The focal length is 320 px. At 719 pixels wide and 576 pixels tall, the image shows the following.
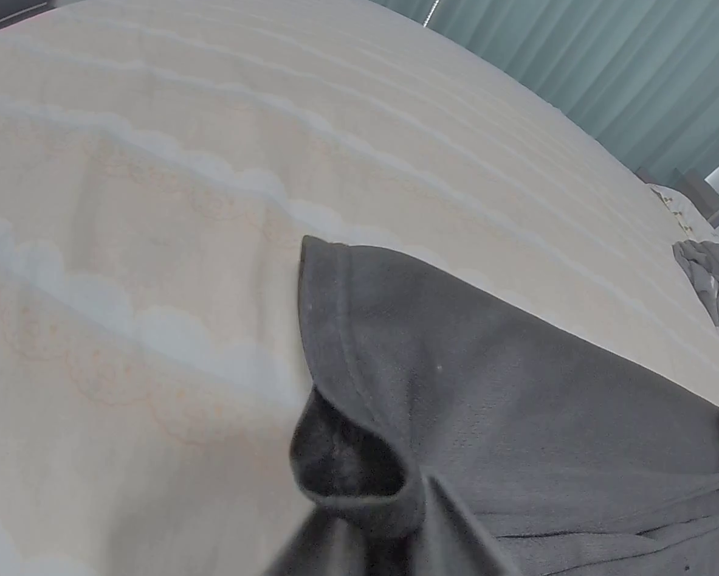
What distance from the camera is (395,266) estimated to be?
0.141 m

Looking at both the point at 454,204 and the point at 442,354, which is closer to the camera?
the point at 442,354

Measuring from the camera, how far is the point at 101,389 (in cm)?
7.0

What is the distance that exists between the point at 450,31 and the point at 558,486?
164.0cm

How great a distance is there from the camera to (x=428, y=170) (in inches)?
8.07

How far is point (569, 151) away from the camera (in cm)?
50.2

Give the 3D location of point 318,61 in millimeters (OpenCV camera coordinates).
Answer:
(-42, -213, 264)

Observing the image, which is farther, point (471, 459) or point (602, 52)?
point (602, 52)

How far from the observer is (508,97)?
0.563 metres

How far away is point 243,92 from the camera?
0.593 ft

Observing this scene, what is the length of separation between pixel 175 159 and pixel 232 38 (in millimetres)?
209

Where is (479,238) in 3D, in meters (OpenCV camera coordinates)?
(0.071, -0.030, 0.180)

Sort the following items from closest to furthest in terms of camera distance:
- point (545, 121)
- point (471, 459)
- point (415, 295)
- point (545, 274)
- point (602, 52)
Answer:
point (471, 459) → point (415, 295) → point (545, 274) → point (545, 121) → point (602, 52)

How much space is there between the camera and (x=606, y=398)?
0.491 ft

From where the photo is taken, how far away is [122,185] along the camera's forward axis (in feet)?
0.356

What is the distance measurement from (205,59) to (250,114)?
3.60 inches

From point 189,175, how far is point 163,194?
0.016 m

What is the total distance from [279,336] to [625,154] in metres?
1.986

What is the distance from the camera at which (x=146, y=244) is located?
0.324ft

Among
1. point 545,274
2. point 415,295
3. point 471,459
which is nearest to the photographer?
point 471,459

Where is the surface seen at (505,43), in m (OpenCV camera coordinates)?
(0.616, -1.099, 1.116)

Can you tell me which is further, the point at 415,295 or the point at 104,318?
the point at 415,295

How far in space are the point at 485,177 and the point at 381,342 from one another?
7.33 inches
